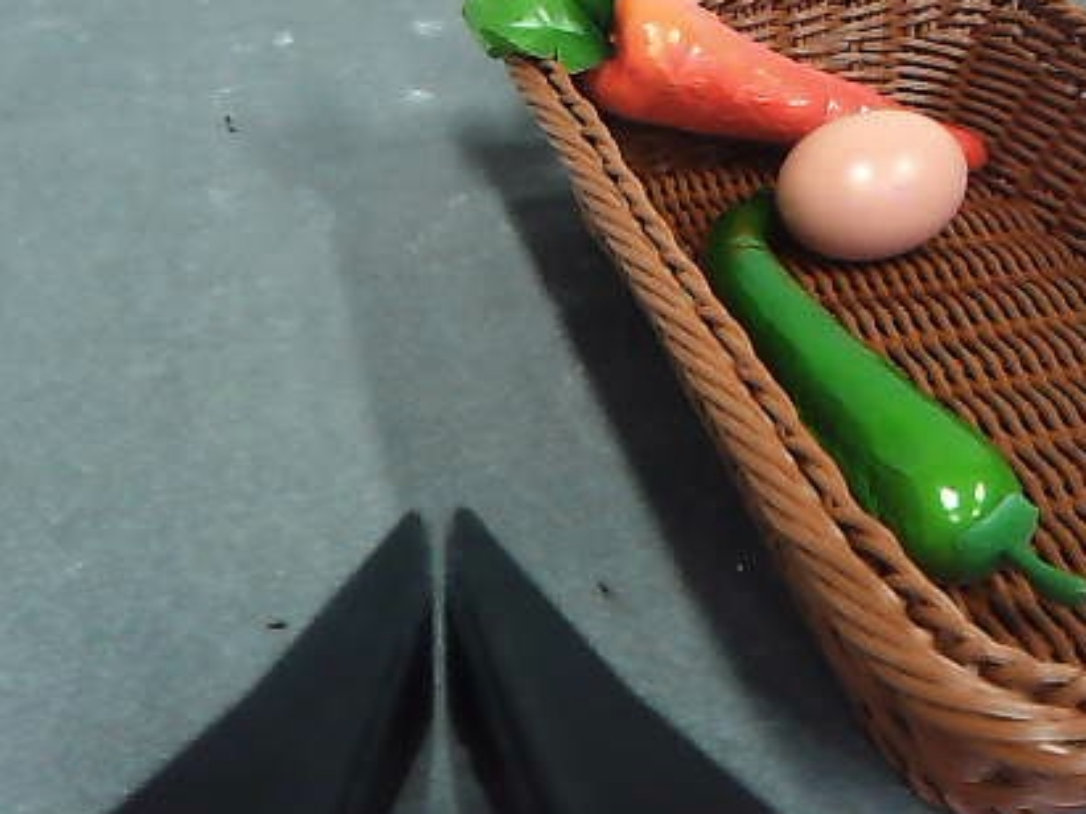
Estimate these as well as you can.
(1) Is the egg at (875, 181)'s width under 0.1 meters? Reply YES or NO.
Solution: YES
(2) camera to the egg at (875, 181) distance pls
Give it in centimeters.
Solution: Approximately 35.2 centimeters
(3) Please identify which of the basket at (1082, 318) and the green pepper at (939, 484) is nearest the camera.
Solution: The green pepper
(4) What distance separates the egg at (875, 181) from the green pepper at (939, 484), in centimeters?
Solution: Approximately 12.1 centimeters
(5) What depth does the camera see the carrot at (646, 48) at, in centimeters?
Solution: Approximately 37.6 centimeters
